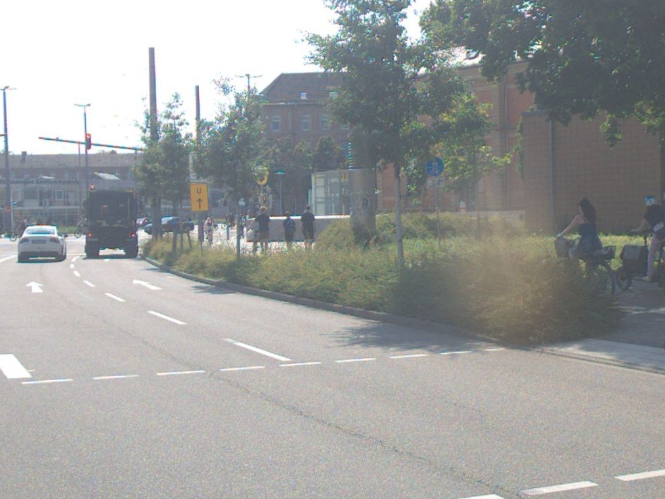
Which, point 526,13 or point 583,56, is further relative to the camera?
point 526,13

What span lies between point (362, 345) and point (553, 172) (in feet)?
91.1

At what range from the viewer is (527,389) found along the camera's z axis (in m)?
10.1

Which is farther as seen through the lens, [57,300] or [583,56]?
[57,300]

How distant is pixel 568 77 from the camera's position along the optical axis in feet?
76.4

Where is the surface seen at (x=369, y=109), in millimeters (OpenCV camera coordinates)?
(653, -2307, 18310)

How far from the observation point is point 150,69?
197 ft

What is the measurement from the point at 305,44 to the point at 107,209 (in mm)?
32810

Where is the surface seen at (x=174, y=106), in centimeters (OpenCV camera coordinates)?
(-607, -524, 4108)

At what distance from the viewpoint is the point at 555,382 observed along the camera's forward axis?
10.4m

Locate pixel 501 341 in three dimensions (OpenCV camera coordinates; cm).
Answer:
(221, 115, 1382)

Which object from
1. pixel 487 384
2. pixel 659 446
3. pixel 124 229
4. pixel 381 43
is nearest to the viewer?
pixel 659 446

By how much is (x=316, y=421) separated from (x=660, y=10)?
11102 mm

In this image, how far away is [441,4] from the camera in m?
25.5

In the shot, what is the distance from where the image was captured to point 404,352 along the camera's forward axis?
13.2 m

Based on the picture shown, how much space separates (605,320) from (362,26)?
7052 millimetres

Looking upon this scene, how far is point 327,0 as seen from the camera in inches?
726

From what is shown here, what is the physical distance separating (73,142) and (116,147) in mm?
2302

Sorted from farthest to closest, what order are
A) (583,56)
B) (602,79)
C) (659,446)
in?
(602,79)
(583,56)
(659,446)

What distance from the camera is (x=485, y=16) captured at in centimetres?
2345

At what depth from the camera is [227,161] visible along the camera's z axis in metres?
28.7

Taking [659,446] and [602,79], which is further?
[602,79]

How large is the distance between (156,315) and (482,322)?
6.84 meters
